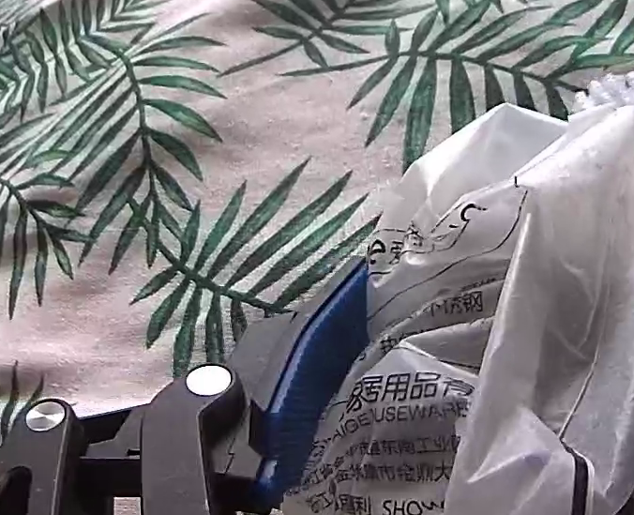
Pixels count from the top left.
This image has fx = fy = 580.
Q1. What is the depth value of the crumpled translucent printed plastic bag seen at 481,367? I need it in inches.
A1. 3.1in.

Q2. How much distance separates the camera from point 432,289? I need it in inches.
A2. 3.8in.

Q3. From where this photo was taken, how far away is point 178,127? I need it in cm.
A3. 19.8cm.

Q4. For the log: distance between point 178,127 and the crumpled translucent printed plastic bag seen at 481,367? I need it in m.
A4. 0.152m.

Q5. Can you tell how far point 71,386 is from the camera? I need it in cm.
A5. 15.7cm.

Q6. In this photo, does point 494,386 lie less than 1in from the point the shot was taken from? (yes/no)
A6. No.

